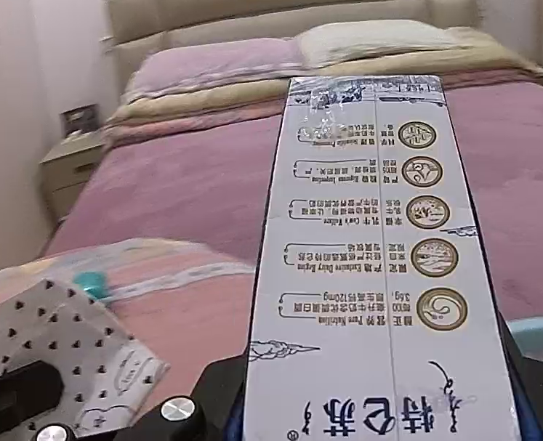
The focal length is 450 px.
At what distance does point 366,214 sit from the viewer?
10.5 centimetres

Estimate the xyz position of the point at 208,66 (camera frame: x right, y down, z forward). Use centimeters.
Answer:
(-26.1, -57.5, 163.0)

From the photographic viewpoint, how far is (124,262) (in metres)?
0.468

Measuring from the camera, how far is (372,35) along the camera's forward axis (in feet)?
5.407

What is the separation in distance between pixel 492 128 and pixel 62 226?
1219mm

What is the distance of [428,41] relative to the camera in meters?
1.623

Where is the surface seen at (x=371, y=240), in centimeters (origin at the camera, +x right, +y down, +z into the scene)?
(2.3, 0.5, 10.0)

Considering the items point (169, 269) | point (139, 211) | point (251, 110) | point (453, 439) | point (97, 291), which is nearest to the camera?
point (453, 439)

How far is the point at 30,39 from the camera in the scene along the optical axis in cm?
205.7

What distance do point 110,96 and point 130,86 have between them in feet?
2.056

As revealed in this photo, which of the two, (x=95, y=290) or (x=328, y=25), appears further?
(x=328, y=25)

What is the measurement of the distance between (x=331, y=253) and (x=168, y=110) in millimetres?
1563

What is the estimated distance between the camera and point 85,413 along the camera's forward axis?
0.147 metres

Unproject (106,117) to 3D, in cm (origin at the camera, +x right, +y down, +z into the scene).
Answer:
(-93.5, -54.8, 232.1)

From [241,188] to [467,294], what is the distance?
981mm

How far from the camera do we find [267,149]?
1.277m

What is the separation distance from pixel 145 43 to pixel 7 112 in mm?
751

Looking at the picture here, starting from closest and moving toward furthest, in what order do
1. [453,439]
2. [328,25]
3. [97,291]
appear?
[453,439] < [97,291] < [328,25]

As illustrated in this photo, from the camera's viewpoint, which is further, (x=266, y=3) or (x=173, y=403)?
(x=266, y=3)

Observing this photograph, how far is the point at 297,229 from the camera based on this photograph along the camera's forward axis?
106 mm

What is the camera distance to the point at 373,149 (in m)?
0.119
